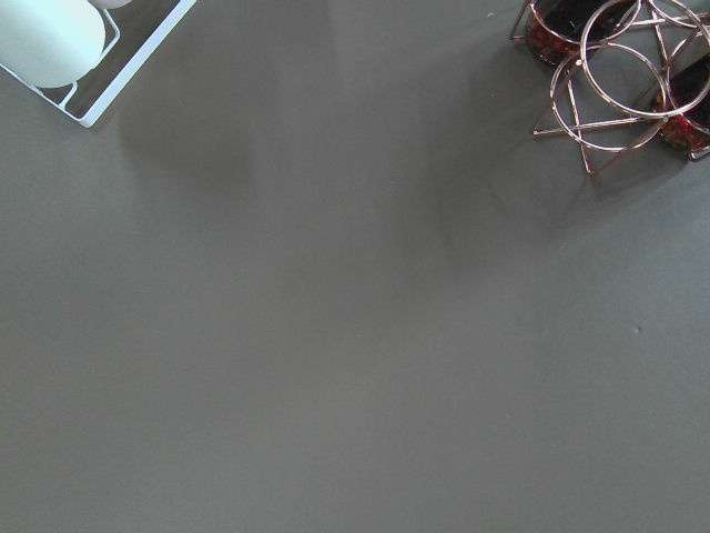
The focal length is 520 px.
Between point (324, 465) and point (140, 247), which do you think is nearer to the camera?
point (324, 465)

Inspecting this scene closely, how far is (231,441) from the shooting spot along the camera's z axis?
40.4 centimetres

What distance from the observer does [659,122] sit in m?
0.343

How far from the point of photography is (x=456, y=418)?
402 millimetres

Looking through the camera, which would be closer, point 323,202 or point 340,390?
point 340,390

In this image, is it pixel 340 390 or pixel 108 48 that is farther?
pixel 108 48

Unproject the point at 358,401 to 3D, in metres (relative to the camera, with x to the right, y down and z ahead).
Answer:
(0.003, 0.104, 0.406)

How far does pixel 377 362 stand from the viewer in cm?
41.1

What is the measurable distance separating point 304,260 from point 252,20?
22.6 cm

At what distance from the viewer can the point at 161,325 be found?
1.380 feet

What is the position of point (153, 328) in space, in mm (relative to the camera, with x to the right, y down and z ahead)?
(-164, 48, 421)

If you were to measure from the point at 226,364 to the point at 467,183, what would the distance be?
0.248 m

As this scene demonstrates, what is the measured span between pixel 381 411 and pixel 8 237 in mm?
346

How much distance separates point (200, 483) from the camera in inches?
15.71

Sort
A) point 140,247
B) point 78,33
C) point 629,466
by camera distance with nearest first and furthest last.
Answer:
point 78,33 < point 629,466 < point 140,247

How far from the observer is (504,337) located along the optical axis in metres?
0.411

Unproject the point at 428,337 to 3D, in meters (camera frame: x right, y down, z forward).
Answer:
(0.059, 0.054, 0.413)

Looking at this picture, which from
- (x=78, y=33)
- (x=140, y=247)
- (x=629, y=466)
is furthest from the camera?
(x=140, y=247)

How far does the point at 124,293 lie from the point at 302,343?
0.153 metres

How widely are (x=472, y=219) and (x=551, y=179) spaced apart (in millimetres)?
76

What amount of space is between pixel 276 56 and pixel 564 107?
0.835 feet

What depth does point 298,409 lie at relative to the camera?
406 mm

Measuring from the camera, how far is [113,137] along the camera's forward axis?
450mm
